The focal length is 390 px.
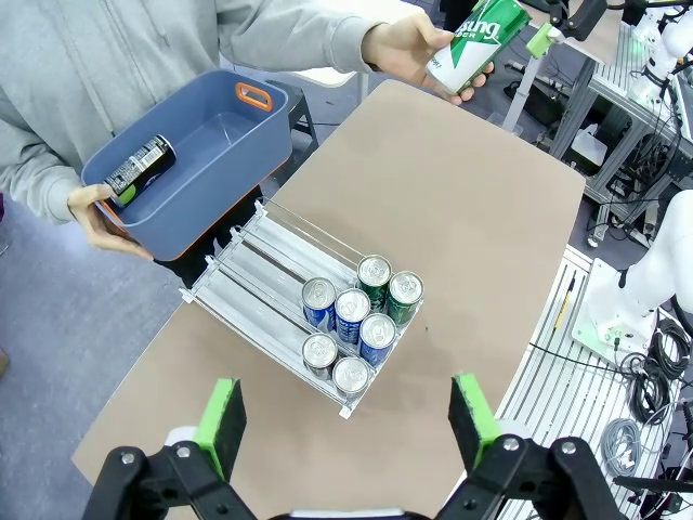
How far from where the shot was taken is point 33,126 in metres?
0.417

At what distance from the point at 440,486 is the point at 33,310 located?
207.7cm

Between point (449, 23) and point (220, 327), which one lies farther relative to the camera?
point (449, 23)

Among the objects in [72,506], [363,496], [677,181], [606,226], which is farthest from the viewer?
[606,226]

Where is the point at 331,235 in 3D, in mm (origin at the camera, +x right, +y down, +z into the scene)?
(-32, -54, 767)

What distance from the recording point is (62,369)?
4.757ft

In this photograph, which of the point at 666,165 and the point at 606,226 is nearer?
the point at 666,165

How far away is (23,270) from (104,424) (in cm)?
178.0

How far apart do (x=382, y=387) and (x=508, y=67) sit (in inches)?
108.46

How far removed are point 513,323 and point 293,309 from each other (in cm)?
41.5

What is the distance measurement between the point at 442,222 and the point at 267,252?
1.171ft

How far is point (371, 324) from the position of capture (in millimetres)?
543

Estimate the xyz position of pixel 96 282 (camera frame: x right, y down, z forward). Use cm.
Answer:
(-124.4, 9.4, 165.7)

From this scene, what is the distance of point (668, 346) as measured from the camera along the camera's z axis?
78.9 centimetres

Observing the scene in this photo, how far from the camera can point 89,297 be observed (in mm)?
1619

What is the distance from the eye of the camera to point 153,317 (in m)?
1.600

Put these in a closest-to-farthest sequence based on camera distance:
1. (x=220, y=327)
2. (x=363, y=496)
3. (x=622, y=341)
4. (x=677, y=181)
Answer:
(x=363, y=496)
(x=220, y=327)
(x=622, y=341)
(x=677, y=181)

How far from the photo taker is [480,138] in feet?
2.947

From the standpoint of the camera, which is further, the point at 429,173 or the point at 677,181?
the point at 677,181

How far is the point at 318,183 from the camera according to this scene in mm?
823

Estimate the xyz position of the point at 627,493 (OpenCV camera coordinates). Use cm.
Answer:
(66.7, 55.0, 63.7)

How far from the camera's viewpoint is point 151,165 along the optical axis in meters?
0.504

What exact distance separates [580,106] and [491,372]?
1.460 meters
